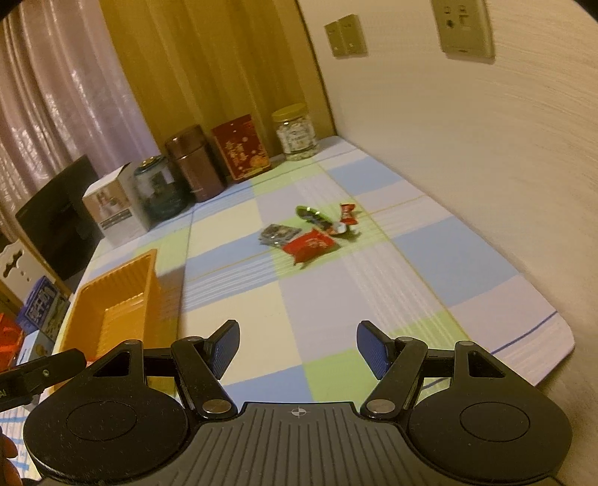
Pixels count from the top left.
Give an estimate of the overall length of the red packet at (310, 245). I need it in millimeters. It's 62 millimeters long.
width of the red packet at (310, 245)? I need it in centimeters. Probably around 3.7 centimeters.
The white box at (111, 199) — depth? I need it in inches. 23.7 inches, roughly.
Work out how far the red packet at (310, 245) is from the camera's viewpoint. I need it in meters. Approximately 0.401 meters.
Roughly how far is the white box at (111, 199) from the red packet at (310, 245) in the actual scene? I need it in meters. My estimate is 0.559 meters.
